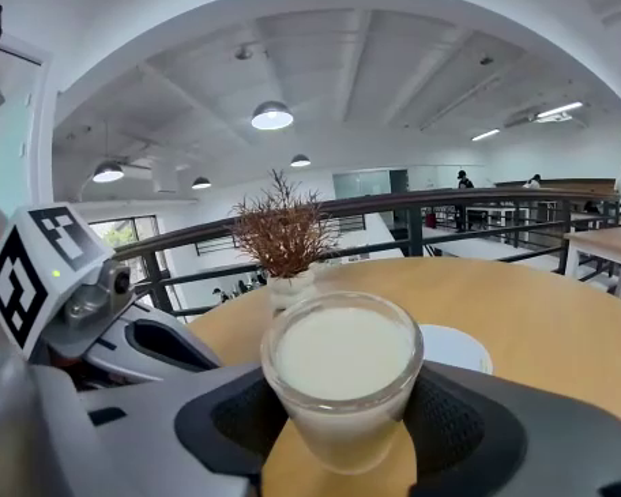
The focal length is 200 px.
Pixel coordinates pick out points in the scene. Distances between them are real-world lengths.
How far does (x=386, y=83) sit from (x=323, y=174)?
2800mm

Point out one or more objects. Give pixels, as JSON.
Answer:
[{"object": "glass cup", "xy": [341, 361]}]

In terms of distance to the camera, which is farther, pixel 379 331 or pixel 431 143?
pixel 431 143

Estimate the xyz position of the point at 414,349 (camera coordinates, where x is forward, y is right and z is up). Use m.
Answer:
(0.059, 0.034, -0.034)

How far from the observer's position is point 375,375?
0.184 feet

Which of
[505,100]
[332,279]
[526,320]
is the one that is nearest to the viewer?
[526,320]

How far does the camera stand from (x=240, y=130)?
197.52 inches

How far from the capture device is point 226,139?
5198mm

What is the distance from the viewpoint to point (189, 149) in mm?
5094

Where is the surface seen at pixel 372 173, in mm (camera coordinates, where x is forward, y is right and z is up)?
(5525, 1706, 2167)

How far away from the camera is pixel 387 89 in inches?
146.50

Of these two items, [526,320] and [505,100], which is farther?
[505,100]

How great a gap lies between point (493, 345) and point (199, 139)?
6.265 m

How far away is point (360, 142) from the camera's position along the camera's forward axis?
523.3 cm

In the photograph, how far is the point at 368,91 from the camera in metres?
3.907

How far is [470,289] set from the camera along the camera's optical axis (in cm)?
35.5

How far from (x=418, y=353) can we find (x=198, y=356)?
0.536 feet

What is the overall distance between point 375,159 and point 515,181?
13.354ft
